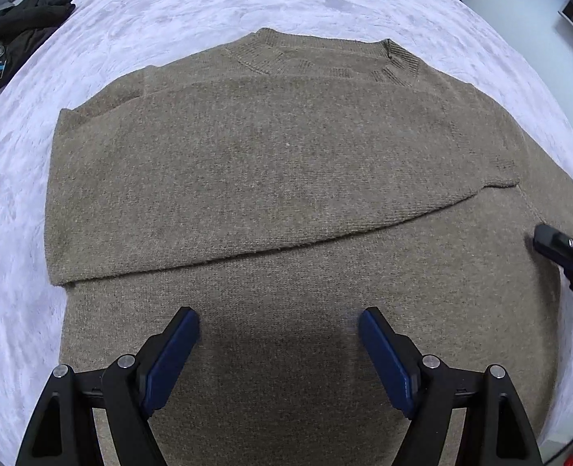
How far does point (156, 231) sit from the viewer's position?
13.6 cm

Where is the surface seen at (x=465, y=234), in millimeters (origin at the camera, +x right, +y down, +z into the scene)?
(136, 0, 156)

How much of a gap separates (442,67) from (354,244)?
0.921 feet

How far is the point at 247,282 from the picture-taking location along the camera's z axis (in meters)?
0.13

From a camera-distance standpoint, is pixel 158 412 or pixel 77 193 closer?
pixel 158 412

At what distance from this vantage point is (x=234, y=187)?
14.9cm

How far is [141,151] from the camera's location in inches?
5.98

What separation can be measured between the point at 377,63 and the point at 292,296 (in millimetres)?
234

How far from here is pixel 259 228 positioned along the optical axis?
0.466ft

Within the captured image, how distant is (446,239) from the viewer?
152 mm

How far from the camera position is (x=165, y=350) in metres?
0.08

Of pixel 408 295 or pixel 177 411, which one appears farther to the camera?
pixel 408 295

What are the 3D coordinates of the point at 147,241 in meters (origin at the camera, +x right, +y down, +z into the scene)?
(-0.082, 0.005, 0.133)

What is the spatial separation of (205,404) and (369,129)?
0.21 meters

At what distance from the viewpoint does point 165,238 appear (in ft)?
0.44

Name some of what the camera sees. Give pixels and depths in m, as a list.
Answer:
- sweater (277, 192): 0.150 m

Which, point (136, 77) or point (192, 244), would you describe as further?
point (136, 77)

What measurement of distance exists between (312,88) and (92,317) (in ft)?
0.75
